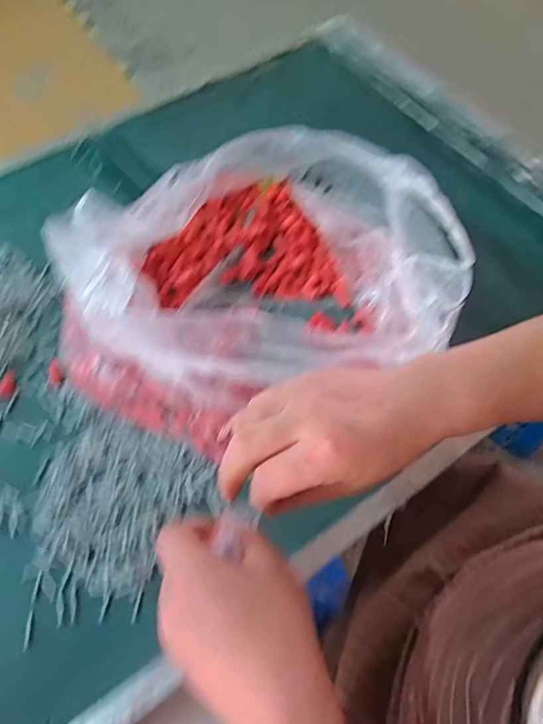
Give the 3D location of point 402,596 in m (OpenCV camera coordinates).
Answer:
(0.105, 0.187, 0.388)

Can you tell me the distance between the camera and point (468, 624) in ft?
1.018

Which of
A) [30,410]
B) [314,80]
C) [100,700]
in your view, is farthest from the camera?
[314,80]

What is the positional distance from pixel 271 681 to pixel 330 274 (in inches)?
15.05

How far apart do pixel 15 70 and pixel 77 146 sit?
127.8 cm

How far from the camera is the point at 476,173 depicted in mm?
607

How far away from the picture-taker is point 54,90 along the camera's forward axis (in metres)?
1.629

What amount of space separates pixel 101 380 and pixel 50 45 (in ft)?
5.324

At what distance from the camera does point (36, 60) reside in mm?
1569

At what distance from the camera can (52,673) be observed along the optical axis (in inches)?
14.44

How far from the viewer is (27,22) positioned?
151.2cm

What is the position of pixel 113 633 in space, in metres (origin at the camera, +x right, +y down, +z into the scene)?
(-0.124, 0.213, 0.380)

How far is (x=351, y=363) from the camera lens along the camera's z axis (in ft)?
1.212

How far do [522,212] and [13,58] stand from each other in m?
1.681

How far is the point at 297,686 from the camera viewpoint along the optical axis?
23.7 cm

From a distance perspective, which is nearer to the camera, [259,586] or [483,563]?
[259,586]

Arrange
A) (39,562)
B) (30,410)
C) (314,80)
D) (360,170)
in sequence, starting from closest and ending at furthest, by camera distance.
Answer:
(39,562)
(30,410)
(360,170)
(314,80)

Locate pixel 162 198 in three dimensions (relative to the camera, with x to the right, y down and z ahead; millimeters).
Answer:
(-116, -174, 516)

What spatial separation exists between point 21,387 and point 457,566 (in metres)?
0.429

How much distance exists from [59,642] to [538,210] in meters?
0.657

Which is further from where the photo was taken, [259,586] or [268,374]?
[268,374]

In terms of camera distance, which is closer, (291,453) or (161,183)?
(291,453)

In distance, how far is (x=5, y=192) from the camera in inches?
23.15
